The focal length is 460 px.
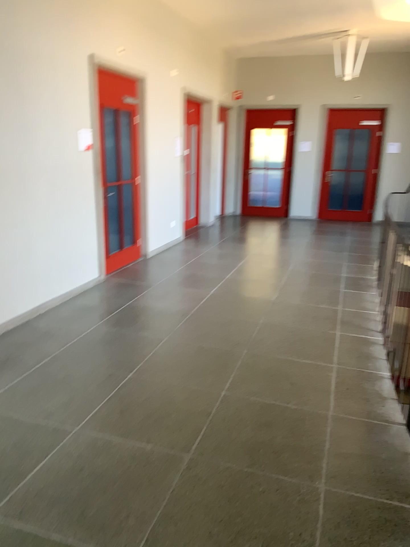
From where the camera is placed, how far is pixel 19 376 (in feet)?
10.3

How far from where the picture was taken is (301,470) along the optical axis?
90.6 inches

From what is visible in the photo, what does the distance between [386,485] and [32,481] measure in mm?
1717

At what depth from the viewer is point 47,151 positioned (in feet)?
13.7

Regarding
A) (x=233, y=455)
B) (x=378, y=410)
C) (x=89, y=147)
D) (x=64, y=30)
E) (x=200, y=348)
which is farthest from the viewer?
(x=89, y=147)

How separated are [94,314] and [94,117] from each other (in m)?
2.06

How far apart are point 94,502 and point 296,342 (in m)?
2.21

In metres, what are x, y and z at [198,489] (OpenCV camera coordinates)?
(-0.03, 1.06, 2.17)

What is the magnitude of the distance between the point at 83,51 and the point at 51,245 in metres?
1.93

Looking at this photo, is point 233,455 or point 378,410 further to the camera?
point 378,410

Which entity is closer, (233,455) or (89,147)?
(233,455)

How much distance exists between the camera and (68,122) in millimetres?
4379

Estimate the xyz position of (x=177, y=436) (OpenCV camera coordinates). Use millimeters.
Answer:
(-151, 946, 2559)

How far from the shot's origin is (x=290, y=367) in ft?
11.0

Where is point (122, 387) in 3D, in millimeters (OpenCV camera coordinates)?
(-551, 797, 3047)

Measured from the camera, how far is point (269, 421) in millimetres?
2711

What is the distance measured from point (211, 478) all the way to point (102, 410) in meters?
0.86

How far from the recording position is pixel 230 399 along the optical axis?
2.94 m

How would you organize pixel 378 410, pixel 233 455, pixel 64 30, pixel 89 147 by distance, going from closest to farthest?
pixel 233 455, pixel 378 410, pixel 64 30, pixel 89 147

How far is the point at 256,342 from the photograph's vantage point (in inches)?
150

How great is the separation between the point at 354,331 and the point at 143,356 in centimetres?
189

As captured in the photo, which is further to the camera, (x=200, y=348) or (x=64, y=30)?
(x=64, y=30)

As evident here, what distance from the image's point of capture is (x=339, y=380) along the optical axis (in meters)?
3.18
